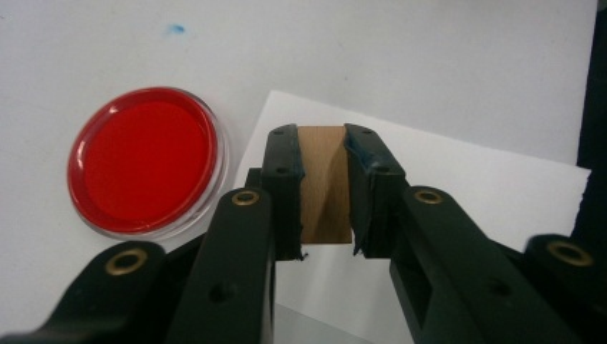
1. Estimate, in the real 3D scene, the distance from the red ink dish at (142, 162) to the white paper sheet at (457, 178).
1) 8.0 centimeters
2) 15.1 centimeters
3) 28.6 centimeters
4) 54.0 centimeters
2) 15.1 centimeters
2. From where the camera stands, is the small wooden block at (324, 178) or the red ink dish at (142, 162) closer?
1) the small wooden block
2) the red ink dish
1) the small wooden block
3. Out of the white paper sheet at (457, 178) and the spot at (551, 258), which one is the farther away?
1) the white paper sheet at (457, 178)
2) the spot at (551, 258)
1) the white paper sheet at (457, 178)
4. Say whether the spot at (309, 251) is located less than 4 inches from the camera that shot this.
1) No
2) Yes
1) No
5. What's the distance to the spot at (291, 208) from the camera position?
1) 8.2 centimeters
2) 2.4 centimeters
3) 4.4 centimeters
1) 8.2 centimeters
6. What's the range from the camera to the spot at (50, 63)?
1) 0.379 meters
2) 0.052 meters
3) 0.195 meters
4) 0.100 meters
3) 0.195 meters
